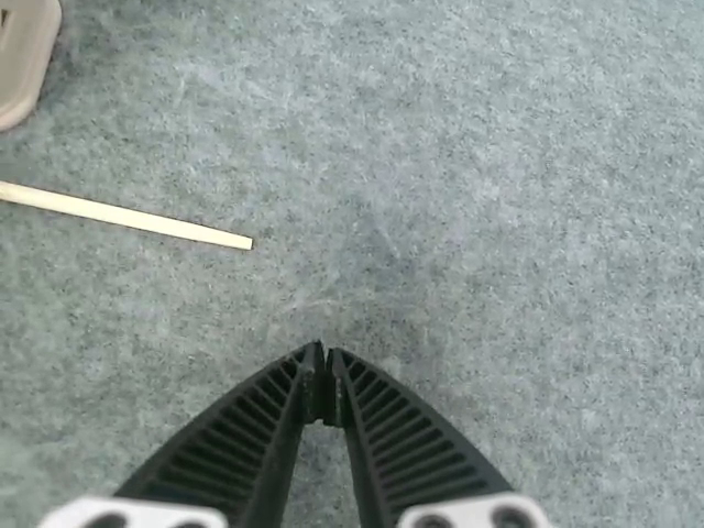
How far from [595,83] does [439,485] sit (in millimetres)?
291

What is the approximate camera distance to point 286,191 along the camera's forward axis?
0.645ft

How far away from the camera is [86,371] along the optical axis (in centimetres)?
15.1

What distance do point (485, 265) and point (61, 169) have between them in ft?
0.56

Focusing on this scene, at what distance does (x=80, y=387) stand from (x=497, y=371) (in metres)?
0.15

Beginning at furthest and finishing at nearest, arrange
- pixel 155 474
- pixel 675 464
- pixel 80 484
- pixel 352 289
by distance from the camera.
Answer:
pixel 675 464 → pixel 352 289 → pixel 80 484 → pixel 155 474

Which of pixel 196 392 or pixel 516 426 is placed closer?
pixel 196 392

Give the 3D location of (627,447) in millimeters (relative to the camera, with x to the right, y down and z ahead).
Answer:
(116, 80, 217)

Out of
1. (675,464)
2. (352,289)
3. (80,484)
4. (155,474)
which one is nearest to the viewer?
(155,474)

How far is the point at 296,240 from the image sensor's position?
19.1cm

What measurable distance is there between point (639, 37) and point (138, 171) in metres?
0.33

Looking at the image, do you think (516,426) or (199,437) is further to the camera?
(516,426)

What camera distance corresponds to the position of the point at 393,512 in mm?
79

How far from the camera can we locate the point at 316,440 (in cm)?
16.7

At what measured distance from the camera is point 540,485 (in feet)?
0.64

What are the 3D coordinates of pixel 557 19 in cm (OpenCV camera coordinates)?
(12.1, -15.2, 30.8)

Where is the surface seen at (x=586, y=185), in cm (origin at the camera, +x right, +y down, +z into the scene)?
(12.0, -4.3, 26.7)

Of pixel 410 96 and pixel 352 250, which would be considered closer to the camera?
pixel 352 250

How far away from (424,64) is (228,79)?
102mm

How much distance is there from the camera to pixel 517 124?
0.26 metres

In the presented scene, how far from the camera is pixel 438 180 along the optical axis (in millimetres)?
230

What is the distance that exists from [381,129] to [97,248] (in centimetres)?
12.8

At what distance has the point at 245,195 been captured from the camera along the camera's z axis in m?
0.19
